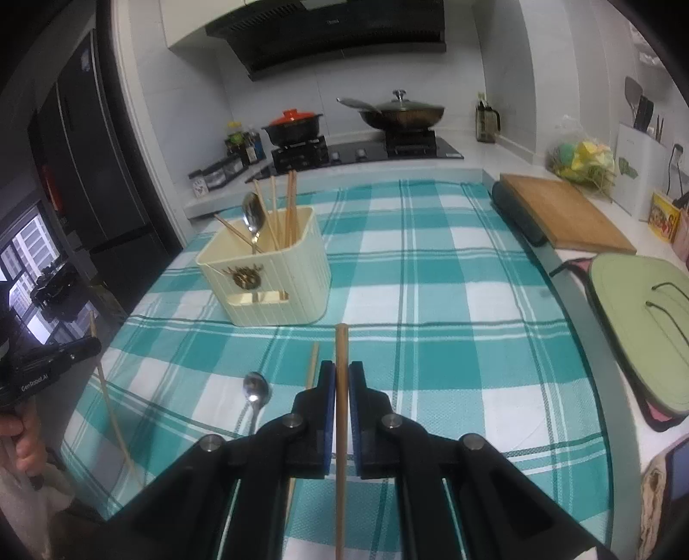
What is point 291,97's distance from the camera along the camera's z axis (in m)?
0.982

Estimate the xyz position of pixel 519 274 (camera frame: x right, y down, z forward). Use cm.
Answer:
(29.7, -3.9, 36.2)

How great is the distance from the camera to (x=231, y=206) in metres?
0.809

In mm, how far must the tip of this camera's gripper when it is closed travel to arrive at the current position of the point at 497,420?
203

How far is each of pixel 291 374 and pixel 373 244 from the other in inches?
11.48

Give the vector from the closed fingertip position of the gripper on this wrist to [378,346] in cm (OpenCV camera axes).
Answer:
(4.6, 2.3, 19.2)

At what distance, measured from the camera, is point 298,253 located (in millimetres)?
299

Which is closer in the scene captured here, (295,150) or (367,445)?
(367,445)

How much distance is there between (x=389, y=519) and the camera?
0.172 m

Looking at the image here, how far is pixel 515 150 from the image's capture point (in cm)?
69.7

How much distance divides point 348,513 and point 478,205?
64.6 cm

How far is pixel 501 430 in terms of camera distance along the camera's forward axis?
20.7 centimetres

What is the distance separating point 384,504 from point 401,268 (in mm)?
342

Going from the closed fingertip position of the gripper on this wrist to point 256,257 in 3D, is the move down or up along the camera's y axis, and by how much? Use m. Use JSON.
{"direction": "up", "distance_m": 0.084}

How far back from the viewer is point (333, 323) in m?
0.364

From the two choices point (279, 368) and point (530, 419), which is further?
point (279, 368)

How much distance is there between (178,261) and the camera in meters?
0.622

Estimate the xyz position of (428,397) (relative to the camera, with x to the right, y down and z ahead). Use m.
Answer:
(0.094, 0.106, 0.258)

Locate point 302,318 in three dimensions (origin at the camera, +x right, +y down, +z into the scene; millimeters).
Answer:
(-52, 29, 362)

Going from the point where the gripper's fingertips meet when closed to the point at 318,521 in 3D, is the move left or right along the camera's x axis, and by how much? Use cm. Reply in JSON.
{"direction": "left", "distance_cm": 2.1}

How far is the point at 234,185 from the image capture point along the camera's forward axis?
87.6 centimetres

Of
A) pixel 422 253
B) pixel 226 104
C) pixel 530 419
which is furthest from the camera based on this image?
pixel 226 104

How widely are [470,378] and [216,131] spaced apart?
1.316 m

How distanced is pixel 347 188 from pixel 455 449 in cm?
74.7

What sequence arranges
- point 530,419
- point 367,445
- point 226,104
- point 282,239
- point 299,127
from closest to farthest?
1. point 367,445
2. point 530,419
3. point 282,239
4. point 299,127
5. point 226,104

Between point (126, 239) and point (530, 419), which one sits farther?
point (126, 239)

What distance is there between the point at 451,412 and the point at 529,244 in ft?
1.139
